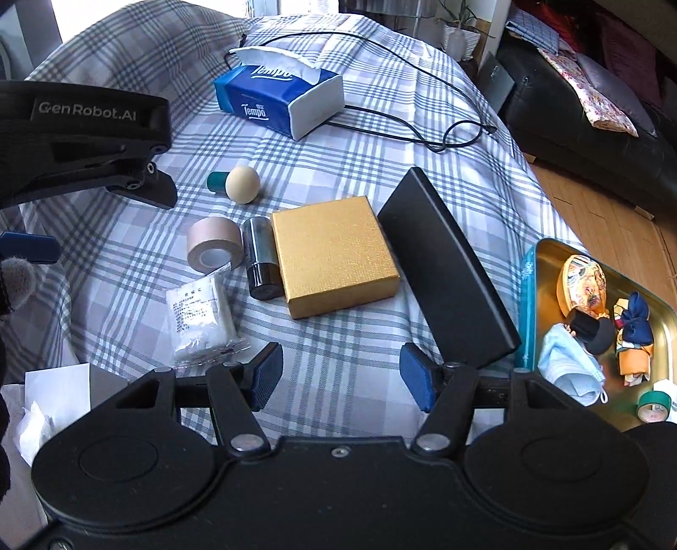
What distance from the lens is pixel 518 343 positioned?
0.586 ft

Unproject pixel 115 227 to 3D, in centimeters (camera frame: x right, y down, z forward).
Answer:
(-25.8, -5.5, 29.2)

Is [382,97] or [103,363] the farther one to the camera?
[382,97]

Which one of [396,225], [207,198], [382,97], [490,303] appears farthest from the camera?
[382,97]

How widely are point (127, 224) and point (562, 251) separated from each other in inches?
19.34

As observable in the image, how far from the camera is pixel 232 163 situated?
34.3 centimetres

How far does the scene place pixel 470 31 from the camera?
83.1 cm

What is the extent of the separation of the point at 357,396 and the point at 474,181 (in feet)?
0.93

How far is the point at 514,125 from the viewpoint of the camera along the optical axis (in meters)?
0.89

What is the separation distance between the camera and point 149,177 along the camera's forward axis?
0.12 metres

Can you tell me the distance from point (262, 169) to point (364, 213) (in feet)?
0.49

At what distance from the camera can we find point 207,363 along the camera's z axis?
0.742 ft

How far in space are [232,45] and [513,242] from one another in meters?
0.64

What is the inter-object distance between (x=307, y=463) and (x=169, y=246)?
28.9 centimetres

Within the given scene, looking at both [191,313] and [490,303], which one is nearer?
[490,303]

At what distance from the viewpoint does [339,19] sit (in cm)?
56.3

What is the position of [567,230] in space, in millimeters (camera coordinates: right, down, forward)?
(317, -63, 358)

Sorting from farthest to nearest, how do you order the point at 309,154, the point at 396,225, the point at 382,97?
the point at 382,97
the point at 309,154
the point at 396,225

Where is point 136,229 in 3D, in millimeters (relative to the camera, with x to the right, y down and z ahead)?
(-224, -51, 292)

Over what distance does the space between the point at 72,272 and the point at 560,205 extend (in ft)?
4.24

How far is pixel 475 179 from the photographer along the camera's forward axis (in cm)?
35.0

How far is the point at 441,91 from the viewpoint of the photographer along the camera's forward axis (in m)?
0.46
